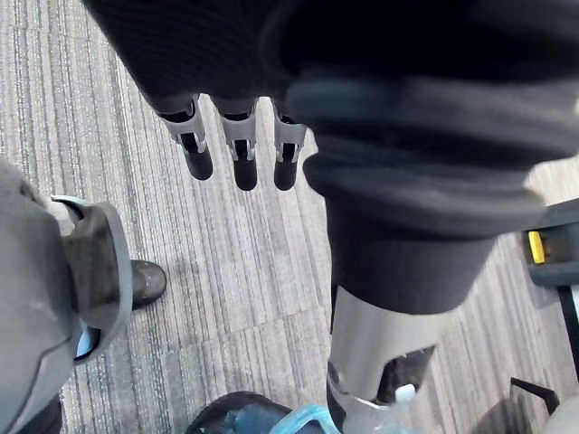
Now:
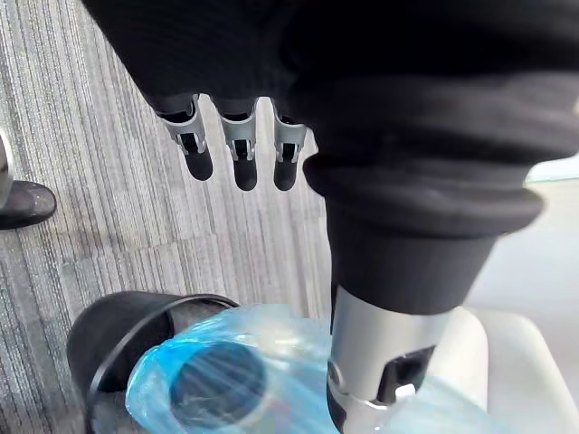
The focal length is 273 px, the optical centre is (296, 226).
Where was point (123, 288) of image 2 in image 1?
[227, 381]
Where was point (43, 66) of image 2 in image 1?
[160, 142]
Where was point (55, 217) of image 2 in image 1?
[163, 297]
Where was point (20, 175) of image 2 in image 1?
[133, 254]
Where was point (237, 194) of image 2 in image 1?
hidden
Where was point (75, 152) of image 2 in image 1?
[186, 225]
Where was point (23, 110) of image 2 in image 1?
[140, 187]
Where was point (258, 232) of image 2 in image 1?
hidden
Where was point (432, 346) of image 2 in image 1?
on the gripper
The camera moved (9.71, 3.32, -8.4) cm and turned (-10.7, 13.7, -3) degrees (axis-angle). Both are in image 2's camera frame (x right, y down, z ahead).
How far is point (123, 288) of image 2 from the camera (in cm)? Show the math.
In image 1: (227, 381)
Lens distortion: small
Corrected for the turn = (227, 381) rotated by (10.7, -13.7, 3) degrees = (154, 325)
Shift in y = 325 - 288 = 37 px
Pixels from centre = 325 - 226 = 99 px
Depth = (focal length × move down - pixels from centre × move ahead) / shift = (273 × 3.32 - 99 × (-8.4)) / 37 = (906.36 - (-831.6)) / 37 = 1737.96 / 37 = 47.0 cm
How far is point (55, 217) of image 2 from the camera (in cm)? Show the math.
In image 1: (163, 297)
Lens distortion: small
Corrected for the turn = (163, 297) rotated by (10.7, -13.7, 3) degrees = (73, 242)
Shift in y = 242 - 217 = 25 px
Pixels from centre = 242 - 226 = 16 px
Depth = (focal length × move down - pixels from centre × move ahead) / shift = (273 × 3.32 - 16 × (-8.4)) / 25 = (906.36 - (-134.4)) / 25 = 1040.76 / 25 = 41.6 cm
